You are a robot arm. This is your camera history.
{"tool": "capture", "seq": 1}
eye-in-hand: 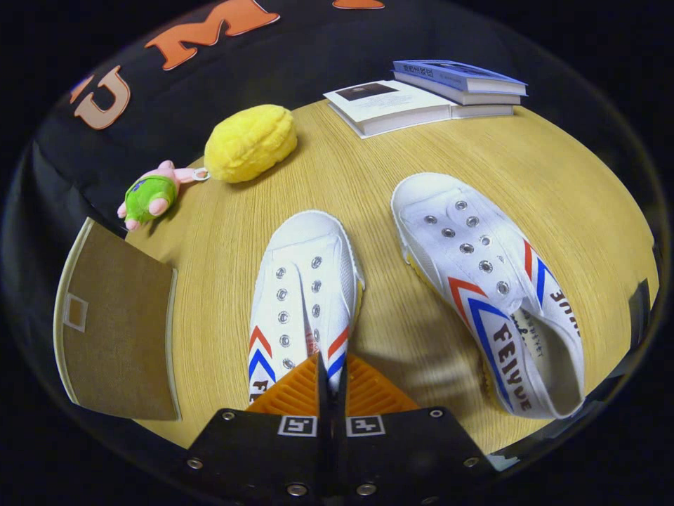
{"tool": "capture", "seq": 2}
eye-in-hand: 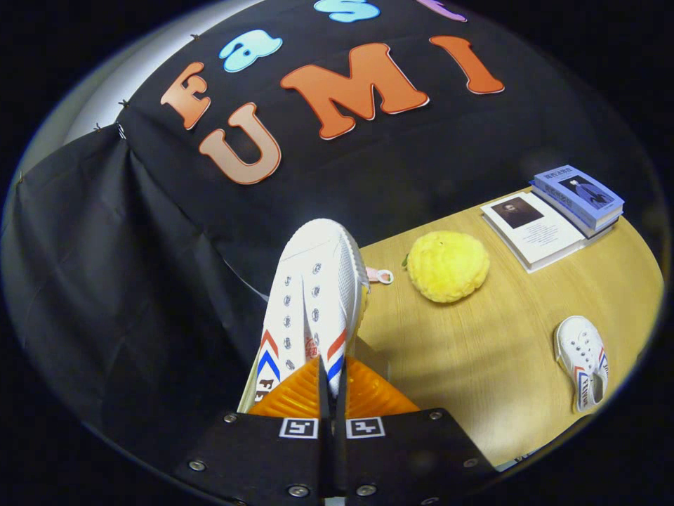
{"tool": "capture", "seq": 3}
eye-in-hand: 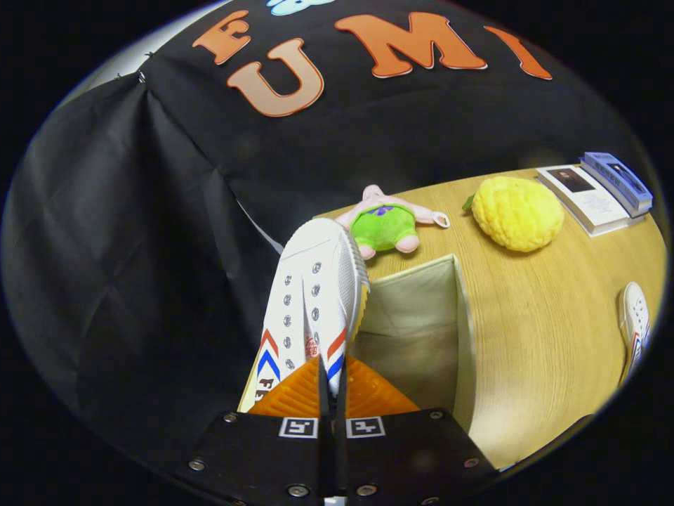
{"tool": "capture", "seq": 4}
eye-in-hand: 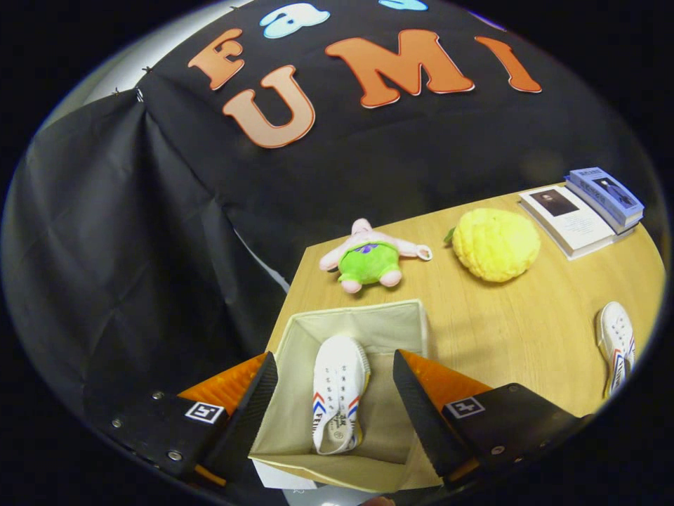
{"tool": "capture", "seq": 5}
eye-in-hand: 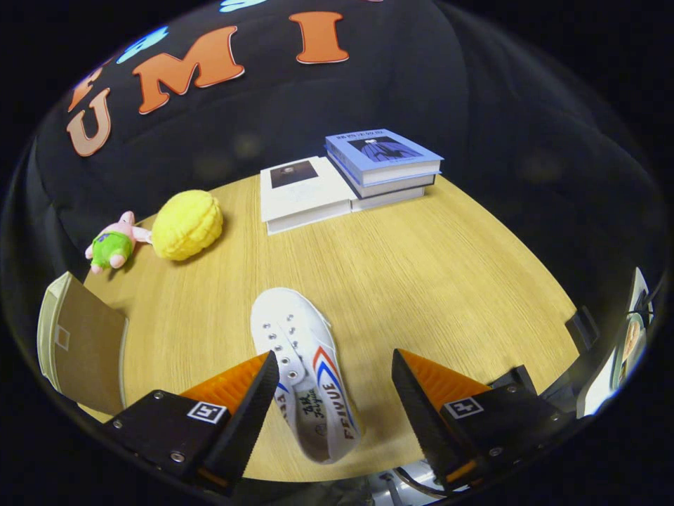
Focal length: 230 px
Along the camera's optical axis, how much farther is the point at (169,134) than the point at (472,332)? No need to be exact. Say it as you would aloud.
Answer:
Two hundred fifty-six millimetres.
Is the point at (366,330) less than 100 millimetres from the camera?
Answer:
No.
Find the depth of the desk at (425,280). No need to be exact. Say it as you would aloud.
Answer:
Two hundred ninety-four millimetres.
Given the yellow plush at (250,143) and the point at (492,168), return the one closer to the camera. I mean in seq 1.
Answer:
The point at (492,168).
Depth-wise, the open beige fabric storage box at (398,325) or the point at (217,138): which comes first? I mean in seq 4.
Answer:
The open beige fabric storage box at (398,325).
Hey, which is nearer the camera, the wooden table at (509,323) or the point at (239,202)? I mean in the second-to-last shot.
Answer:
The wooden table at (509,323).
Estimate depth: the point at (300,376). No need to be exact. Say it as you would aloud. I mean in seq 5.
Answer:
One hundred seventy-four millimetres.
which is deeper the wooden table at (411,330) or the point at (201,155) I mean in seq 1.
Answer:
The point at (201,155).
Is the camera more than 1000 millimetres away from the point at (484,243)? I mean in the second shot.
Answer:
No.
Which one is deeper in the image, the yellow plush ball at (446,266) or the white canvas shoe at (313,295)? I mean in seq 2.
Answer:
The yellow plush ball.
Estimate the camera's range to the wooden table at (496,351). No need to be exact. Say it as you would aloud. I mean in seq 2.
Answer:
Two hundred eighty-six millimetres.
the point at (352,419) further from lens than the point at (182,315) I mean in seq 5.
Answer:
No.
